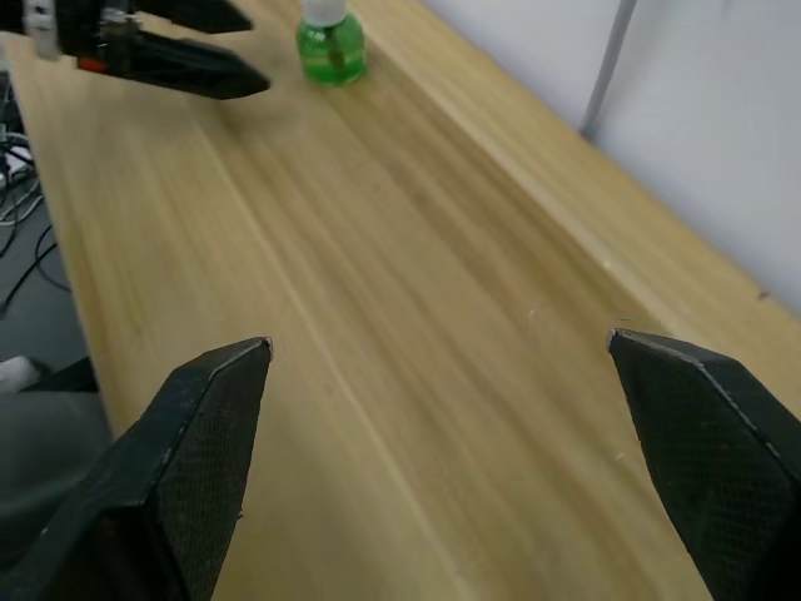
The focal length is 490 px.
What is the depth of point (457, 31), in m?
0.378
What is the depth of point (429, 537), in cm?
18.8
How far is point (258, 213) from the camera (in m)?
0.282
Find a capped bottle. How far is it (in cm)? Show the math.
Location: (331, 44)
Endpoints: (297, 43), (364, 43)
Apparent size = 364 - 297 = 67 px
True size ≈ 4.7 cm
Depth = focal length × true size / apparent size = 490 × 4.7 / 67 = 34.4 cm
